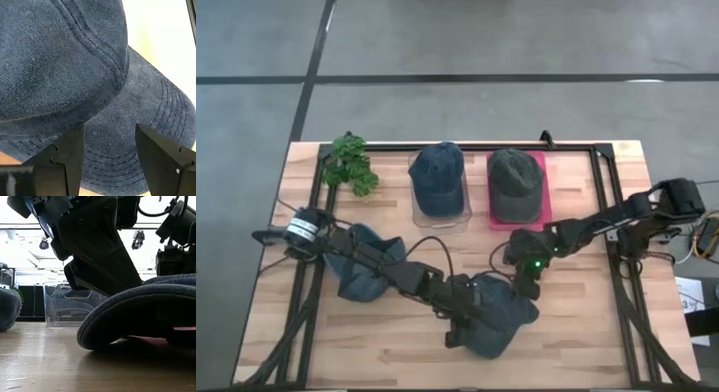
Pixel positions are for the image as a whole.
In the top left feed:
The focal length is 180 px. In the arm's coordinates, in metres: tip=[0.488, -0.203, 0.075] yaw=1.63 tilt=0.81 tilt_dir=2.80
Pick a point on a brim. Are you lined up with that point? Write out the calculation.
Brim: pixel (149, 109)
Going straight down, the gripper lands at: (104, 134)
Gap right in the image ≈ 0.031 m
Gap up in the image ≈ 0.018 m
Image right, in the arm's axes = (cos(yaw), sin(yaw)) = (cos(1.63), sin(1.63)) = (-0.059, 0.998)
Image up, in the arm's axes = (-sin(yaw), cos(yaw)) = (-0.998, -0.059)
Move = gap right · image right + gap up · image up = 0.031 · (-0.059, 0.998) + 0.018 · (-0.998, -0.059) = (-0.020, 0.030) m
Target = tip + move = (0.488, -0.203) + (-0.020, 0.030) = (0.468, -0.173) m
Distance to move = √((-0.020)² + 0.030²) = 0.036 m
Lined up (within 0.02 m)? 0.036 ≥ 0.02, so no
